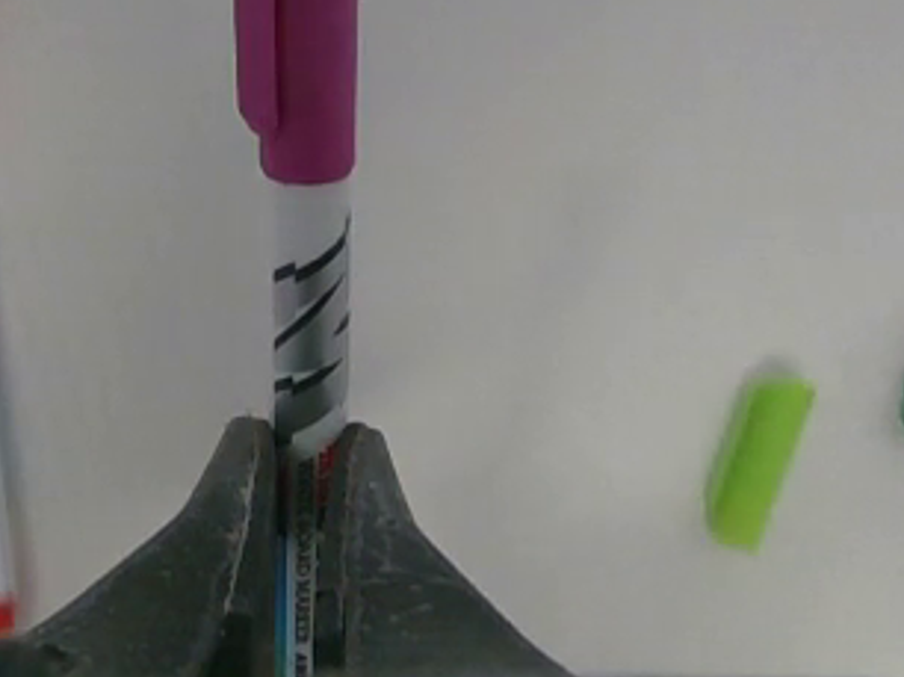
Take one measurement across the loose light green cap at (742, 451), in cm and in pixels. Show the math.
Physical size ≈ 1.6 cm
Opposite edges: (718, 442), (787, 469)
Apparent size = √((787 − 718)² + (469 − 442)²) = 74 px
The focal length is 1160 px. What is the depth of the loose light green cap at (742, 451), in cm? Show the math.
Distance from the camera = focal length × physical size ÷ apparent size = 1160 × 1.6 ÷ 74 = 25.1 cm
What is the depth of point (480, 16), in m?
0.270
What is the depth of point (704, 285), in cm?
27.6
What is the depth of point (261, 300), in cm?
24.8
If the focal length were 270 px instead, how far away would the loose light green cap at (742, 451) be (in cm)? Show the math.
Distance from the camera = focal length × physical size ÷ apparent size = 270 × 1.6 ÷ 74 = 5.8 cm
